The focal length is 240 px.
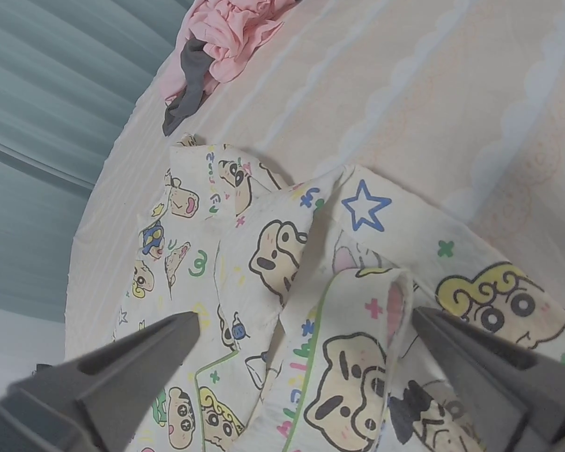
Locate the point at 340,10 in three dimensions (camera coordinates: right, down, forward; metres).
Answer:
(0.058, -0.220, 0.187)

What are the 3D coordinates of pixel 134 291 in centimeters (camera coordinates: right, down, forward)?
(-17.7, 8.2, 26.8)

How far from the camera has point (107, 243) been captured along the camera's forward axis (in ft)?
1.64

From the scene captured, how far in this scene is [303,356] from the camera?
0.354 ft

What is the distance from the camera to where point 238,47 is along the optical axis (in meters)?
0.26

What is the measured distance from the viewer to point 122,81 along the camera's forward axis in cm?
107.0

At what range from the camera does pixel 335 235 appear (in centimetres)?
13.0

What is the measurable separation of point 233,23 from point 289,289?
32.6 cm

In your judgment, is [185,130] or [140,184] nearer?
[185,130]

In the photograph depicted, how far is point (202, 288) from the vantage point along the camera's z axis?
0.630ft

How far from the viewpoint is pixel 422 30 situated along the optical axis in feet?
0.40

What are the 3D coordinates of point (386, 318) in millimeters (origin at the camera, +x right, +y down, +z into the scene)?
(40, 37, 89)

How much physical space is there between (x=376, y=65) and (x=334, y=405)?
0.662ft

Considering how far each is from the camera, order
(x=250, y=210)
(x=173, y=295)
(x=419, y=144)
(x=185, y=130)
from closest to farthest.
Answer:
(x=419, y=144) < (x=250, y=210) < (x=173, y=295) < (x=185, y=130)

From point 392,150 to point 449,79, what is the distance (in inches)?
2.24

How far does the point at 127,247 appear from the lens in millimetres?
376

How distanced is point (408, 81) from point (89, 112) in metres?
1.61

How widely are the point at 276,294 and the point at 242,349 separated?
5.1 cm

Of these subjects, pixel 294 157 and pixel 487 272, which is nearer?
pixel 487 272

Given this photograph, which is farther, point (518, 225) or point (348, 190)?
point (348, 190)

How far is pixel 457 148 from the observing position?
0.323 ft

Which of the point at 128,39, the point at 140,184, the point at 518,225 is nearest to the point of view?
the point at 518,225

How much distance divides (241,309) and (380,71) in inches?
7.13
